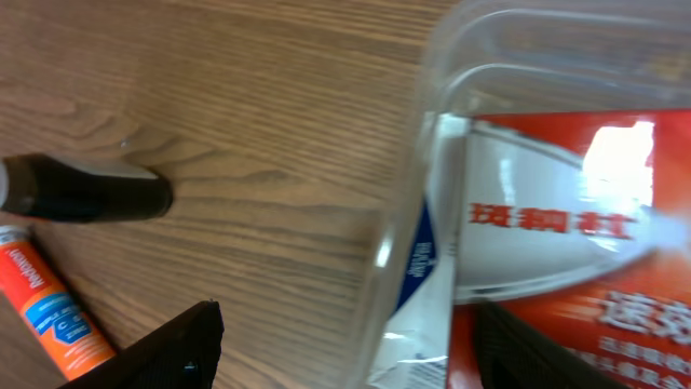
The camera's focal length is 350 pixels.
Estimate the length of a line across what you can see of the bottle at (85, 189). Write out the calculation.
True size ≈ 3.5 cm
Endpoints: (82, 222), (88, 160)
Size in pixels = √((88 - 82)² + (222 - 160)²) = 62 px
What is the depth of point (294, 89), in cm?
22.0
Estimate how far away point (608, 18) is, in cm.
17.5
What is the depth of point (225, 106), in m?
0.23
